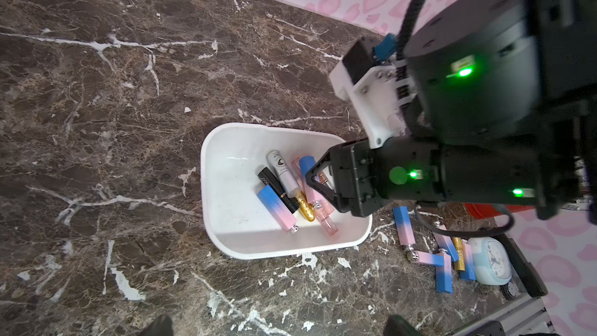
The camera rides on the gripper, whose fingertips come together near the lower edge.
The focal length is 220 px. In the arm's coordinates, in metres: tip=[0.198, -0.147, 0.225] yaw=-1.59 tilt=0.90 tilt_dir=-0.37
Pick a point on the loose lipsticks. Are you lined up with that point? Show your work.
Loose lipsticks: at (404, 225)
Spot straight below the gripper: (210, 301)
Offset right in the image ≈ 0.343 m
Offset up in the image ≈ 0.119 m
Image right, in the arm's axes = (cos(yaw), sin(yaw)) = (cos(-1.59), sin(-1.59)) = (-0.019, -1.000)
Image up, in the arm's axes = (-sin(yaw), cos(yaw)) = (1.000, -0.019)
Move = offset right × image right + offset up × image up = 0.343 × (-0.019, -1.000) + 0.119 × (1.000, -0.019) = (0.112, -0.345) m
Goal = tip + move = (0.198, -0.147) + (0.112, -0.345) = (0.310, -0.492) m
Length of the move = √(0.112² + (-0.345)²) = 0.363 m
Lined up (within 0.02 m)? 0.363 ≥ 0.02, so no
